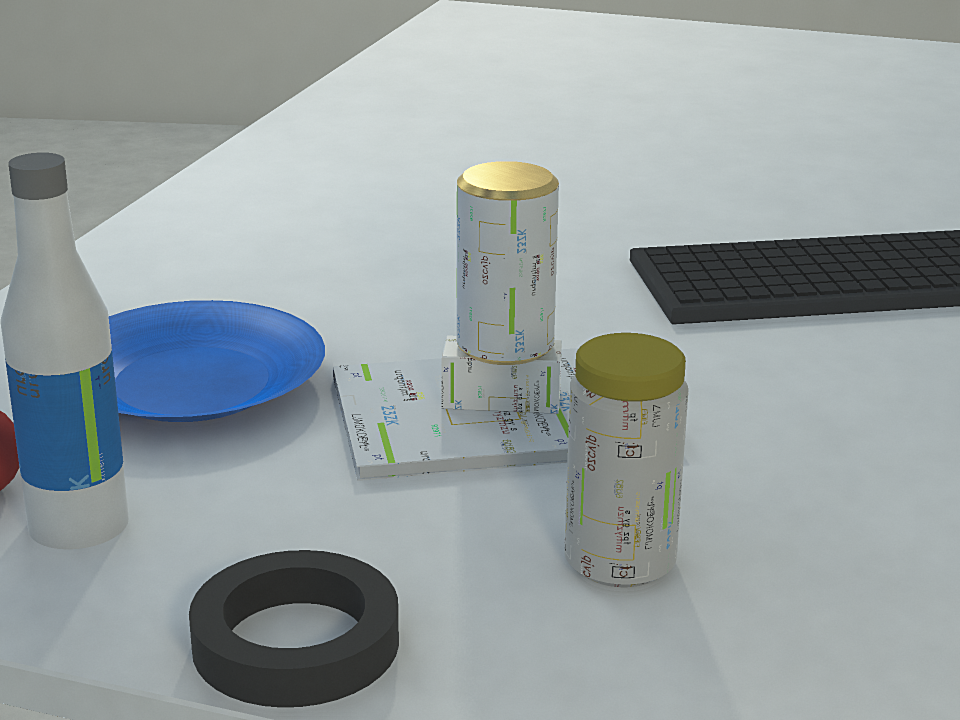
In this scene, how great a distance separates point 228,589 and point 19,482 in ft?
0.728

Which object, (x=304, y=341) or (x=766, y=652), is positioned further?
(x=304, y=341)

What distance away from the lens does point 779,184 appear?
1.554 metres

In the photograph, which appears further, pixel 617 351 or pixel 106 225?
pixel 106 225

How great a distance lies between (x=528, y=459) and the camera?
1.057 metres

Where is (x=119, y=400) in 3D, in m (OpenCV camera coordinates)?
(-0.250, 0.028, 1.126)

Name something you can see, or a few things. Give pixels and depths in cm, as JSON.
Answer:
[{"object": "bottle", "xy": [60, 371], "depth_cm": 91.3}, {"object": "jar", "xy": [625, 458], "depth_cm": 88.7}]

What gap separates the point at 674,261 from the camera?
1.339 metres

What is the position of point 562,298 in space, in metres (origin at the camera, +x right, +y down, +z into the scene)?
(0.066, -0.049, 1.304)

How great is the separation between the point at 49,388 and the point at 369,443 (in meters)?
0.227

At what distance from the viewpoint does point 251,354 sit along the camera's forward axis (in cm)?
119.5

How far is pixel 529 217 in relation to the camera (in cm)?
103.0

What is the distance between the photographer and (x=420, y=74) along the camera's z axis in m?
1.890

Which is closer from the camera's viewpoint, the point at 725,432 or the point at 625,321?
the point at 725,432

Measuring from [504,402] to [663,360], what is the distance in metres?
0.228

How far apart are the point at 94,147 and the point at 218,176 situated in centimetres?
238.1

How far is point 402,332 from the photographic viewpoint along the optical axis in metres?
1.243

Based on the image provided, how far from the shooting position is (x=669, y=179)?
156.5 centimetres
